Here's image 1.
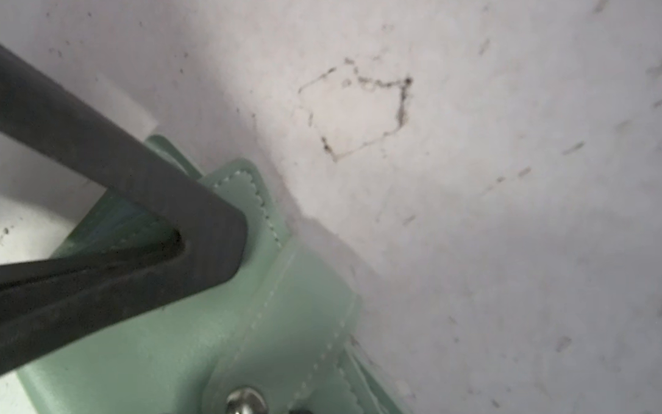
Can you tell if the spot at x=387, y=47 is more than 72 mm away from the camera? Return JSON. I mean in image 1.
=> {"value": true}
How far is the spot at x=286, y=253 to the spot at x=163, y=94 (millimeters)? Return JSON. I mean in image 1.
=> {"value_mm": 52}
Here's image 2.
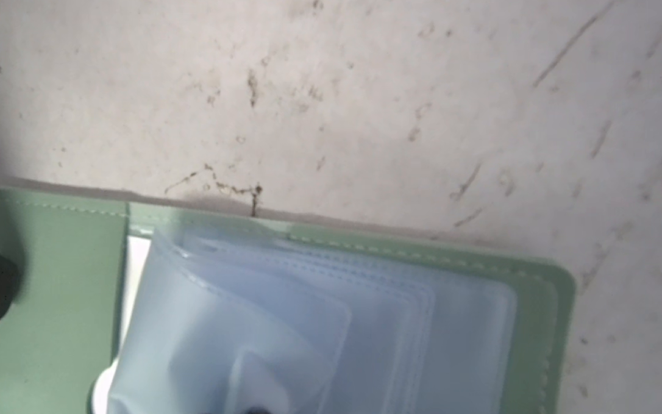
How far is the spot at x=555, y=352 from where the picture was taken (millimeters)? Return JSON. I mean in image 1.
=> {"value_mm": 102}
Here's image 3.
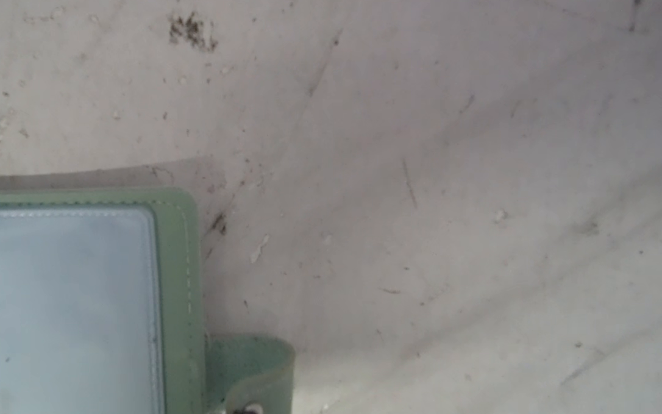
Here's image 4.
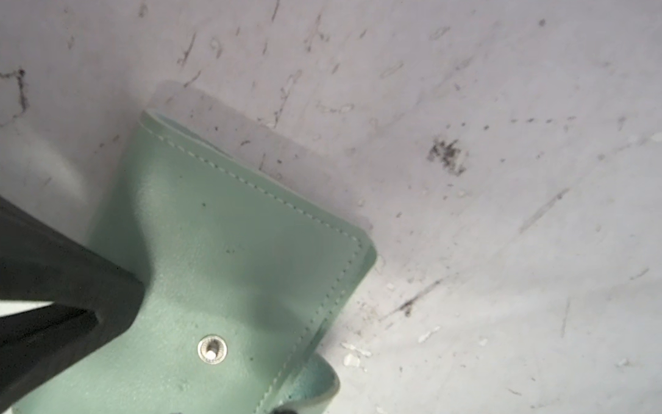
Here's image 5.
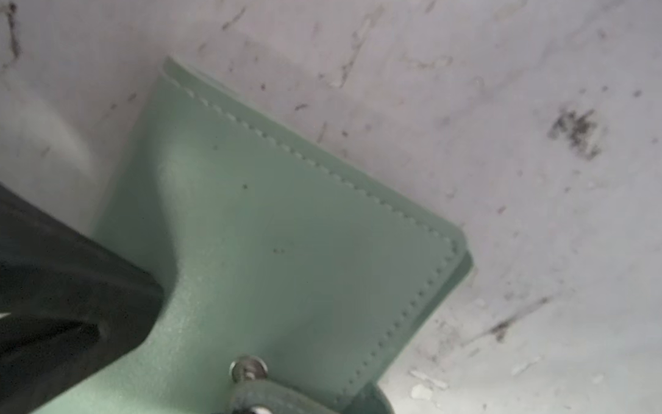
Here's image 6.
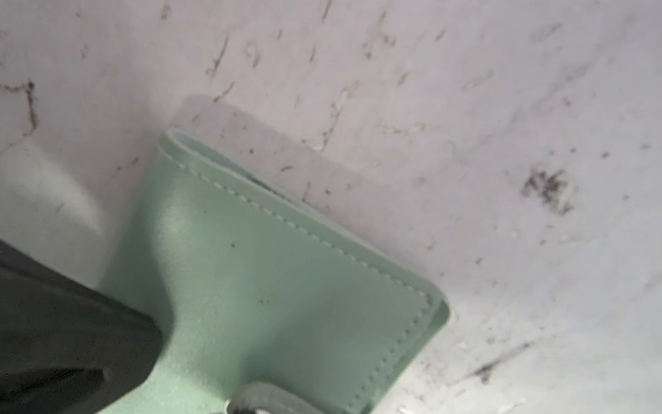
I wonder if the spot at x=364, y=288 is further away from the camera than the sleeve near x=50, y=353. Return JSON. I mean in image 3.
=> {"value": true}
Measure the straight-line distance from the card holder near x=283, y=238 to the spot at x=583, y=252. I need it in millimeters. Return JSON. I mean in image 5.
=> {"value_mm": 76}
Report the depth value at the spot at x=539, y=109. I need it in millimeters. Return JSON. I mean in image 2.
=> {"value_mm": 101}
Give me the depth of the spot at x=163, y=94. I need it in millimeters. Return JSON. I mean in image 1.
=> {"value_mm": 104}
